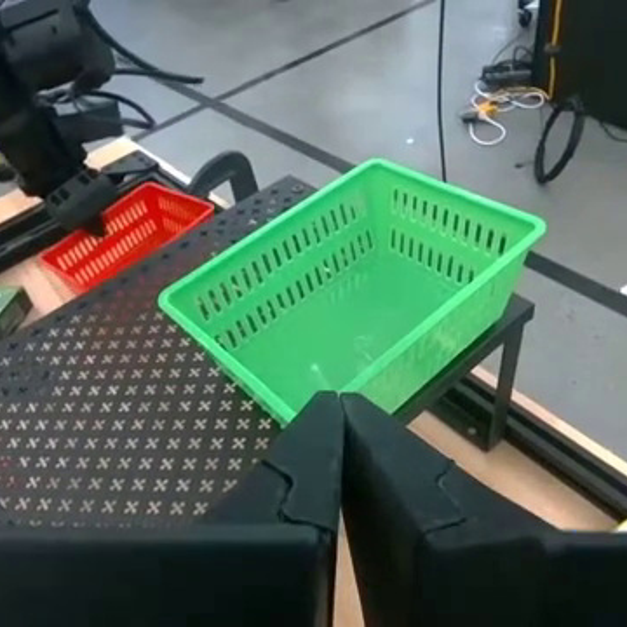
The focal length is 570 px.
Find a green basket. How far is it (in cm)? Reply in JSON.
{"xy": [354, 298], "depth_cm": 32.4}
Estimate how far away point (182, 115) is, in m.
2.928
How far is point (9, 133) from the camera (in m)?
0.467
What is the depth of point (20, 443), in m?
0.295
